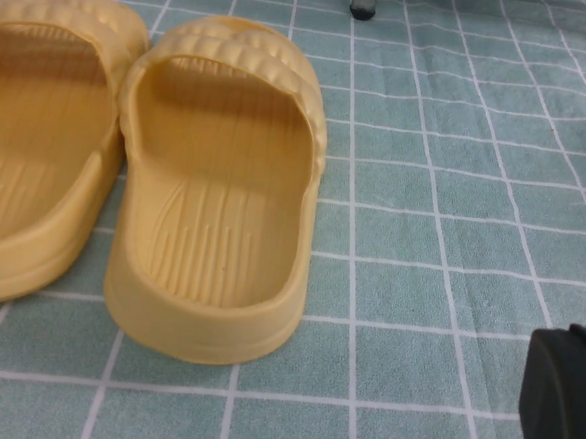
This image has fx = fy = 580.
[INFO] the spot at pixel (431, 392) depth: 24 centimetres
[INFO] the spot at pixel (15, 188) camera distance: 28 centimetres
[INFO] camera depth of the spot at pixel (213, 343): 23 centimetres
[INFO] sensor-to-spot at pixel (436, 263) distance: 29 centimetres
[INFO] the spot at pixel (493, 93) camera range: 43 centimetres
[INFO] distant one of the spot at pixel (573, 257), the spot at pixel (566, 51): the spot at pixel (566, 51)
